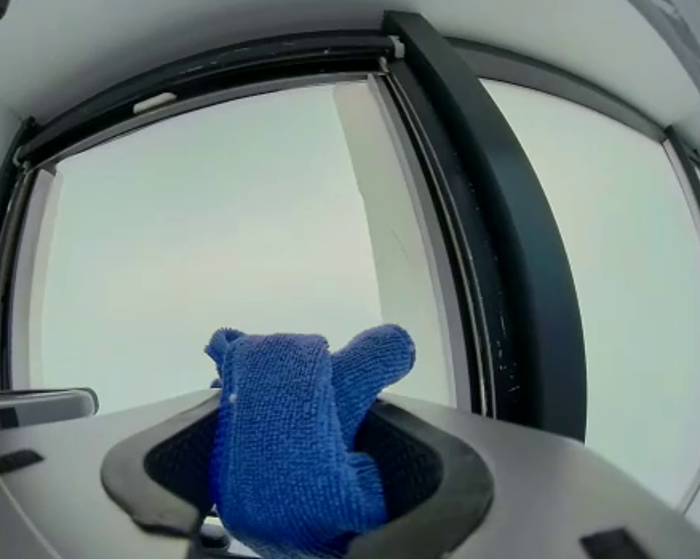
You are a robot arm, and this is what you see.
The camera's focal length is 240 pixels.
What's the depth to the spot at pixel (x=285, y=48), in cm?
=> 28.1 cm.
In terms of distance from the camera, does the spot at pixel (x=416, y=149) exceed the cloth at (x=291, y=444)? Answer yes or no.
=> Yes.
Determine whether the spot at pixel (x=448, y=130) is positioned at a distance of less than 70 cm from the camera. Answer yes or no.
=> Yes.
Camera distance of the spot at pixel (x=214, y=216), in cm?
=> 33.3 cm.
